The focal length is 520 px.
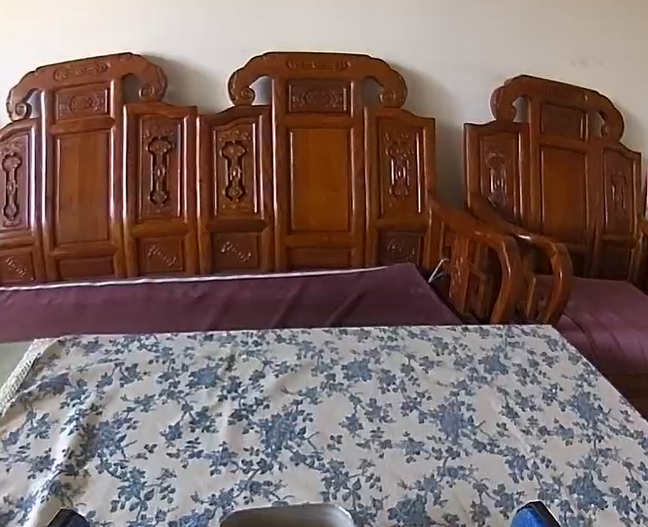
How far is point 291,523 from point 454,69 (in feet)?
4.86

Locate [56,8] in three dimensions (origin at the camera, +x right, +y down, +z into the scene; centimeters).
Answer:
(-80.9, -85.2, 134.7)

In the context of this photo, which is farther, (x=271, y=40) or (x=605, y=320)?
(x=271, y=40)

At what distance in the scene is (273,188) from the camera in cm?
150.5

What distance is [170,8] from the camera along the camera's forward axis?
1405 millimetres

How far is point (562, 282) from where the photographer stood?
1029 millimetres

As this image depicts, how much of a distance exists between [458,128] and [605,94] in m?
0.60

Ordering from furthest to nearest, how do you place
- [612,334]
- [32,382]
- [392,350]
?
1. [612,334]
2. [392,350]
3. [32,382]

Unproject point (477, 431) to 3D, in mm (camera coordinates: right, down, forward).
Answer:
(206, 216, 640)

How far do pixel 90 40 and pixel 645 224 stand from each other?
192.2 centimetres

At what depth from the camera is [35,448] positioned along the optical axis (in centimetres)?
56.0

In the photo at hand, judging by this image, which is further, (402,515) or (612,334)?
(612,334)

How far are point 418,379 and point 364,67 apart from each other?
3.448 ft

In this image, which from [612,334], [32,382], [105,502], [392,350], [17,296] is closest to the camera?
[105,502]

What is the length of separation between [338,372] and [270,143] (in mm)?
901

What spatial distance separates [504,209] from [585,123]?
45.2 cm

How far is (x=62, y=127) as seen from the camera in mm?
1409

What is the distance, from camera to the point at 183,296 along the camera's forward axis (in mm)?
1325

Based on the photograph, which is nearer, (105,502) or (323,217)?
(105,502)

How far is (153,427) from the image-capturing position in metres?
0.62

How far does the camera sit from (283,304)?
4.199 feet

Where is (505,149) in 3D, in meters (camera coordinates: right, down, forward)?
(0.577, -0.381, 1.574)

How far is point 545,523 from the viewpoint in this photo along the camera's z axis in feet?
0.31
